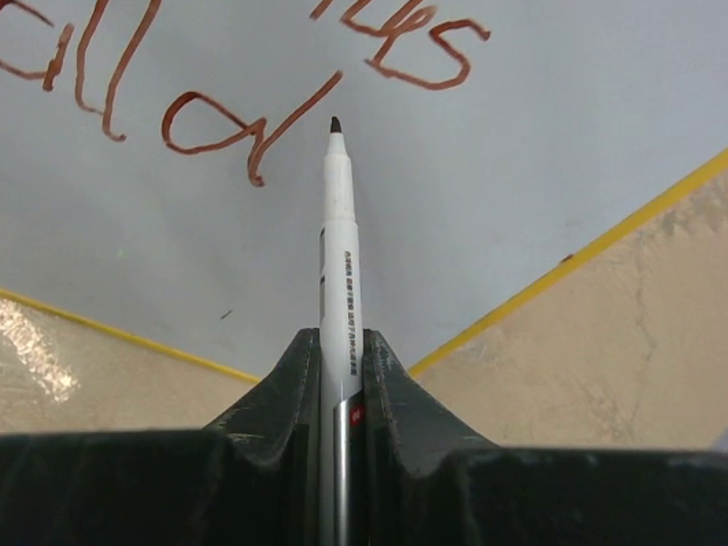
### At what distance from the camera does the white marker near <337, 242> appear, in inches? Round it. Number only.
5

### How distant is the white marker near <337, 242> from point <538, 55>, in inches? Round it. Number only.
3

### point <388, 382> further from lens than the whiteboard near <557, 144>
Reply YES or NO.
NO.

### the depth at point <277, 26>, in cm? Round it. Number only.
16

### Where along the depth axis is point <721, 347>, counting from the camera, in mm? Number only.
457

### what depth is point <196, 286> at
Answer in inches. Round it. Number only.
10

